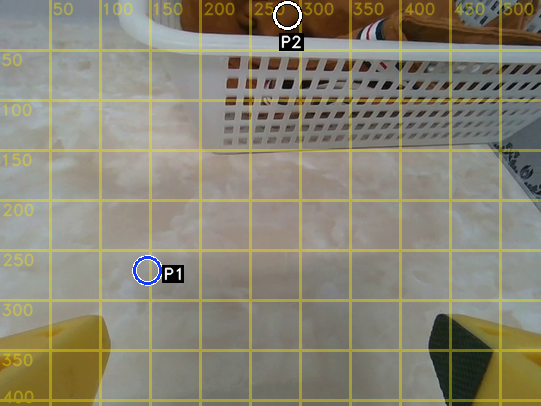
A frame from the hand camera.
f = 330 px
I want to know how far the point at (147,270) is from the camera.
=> About 7.4 inches.
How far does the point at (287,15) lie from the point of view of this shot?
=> Estimated at 11.4 inches.
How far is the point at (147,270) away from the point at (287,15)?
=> Looks like 9.6 inches.
